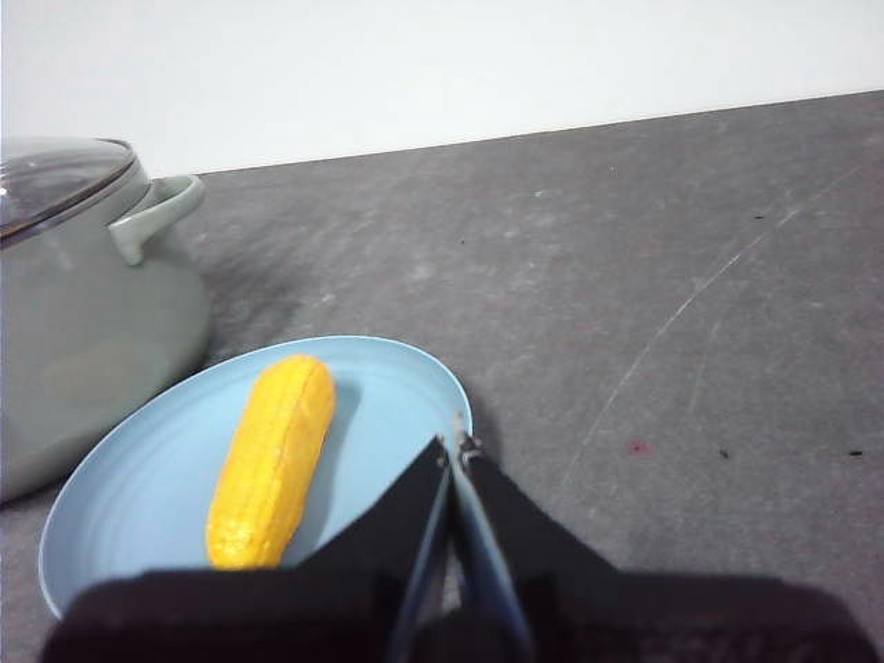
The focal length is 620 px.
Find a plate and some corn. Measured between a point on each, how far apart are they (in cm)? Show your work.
Plate: at (131, 484), depth ≈ 31.8 cm
Corn: at (274, 457), depth ≈ 27.5 cm
Gap in the image plane ≈ 8.7 cm
Depth gap = 31.8 − 27.5 = 4.3 cm
Total distance = √(gap in the image plane² + depth gap²) = √(8.7² + 4.3²) = 9.7 cm
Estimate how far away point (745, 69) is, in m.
0.654
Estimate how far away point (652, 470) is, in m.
0.278
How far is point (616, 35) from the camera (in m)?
0.659
